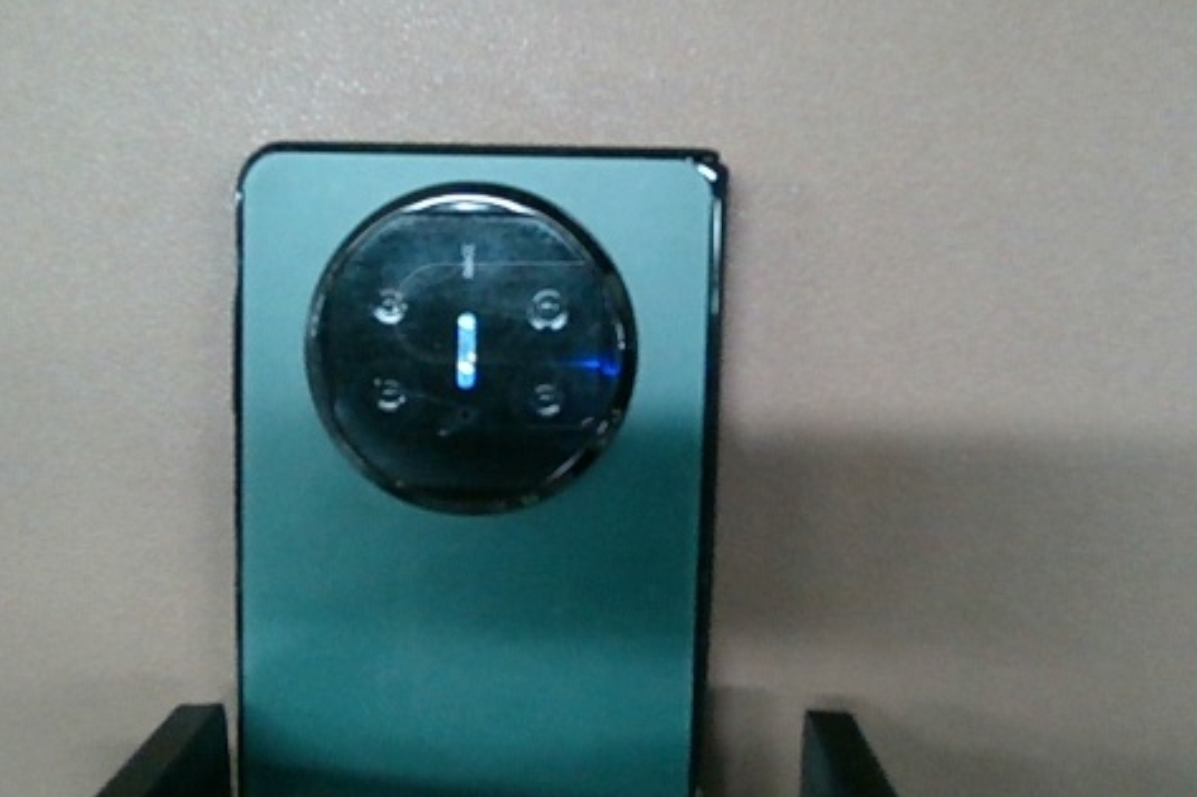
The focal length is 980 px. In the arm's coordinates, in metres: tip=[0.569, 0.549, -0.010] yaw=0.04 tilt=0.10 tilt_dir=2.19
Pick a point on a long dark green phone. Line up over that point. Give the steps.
Long dark green phone: pixel (471, 600)
Going straight down, the gripper lands at: (524, 734)
Offset right in the picture ≈ -0.005 m
Offset up in the picture ≈ 0.027 m
Picture right, in the arm's axes = (cos(yaw), sin(yaw)) = (cos(0.04), sin(0.04)) = (0.999, 0.040)
Picture up, in the arm's axes = (-sin(yaw), cos(yaw)) = (-0.040, 0.999)
Move = offset right × picture right + offset up × picture up = -0.005 × (0.999, 0.040) + 0.027 × (-0.040, 0.999) = (-0.006, 0.027) m
Goal = tip + move = (0.569, 0.549) + (-0.006, 0.027) = (0.563, 0.576) m
Length of the move = √((-0.006)² + 0.027²) = 0.028 m
Lined up to begin with (within 0.02 m)? 0.028 ≥ 0.02, so no
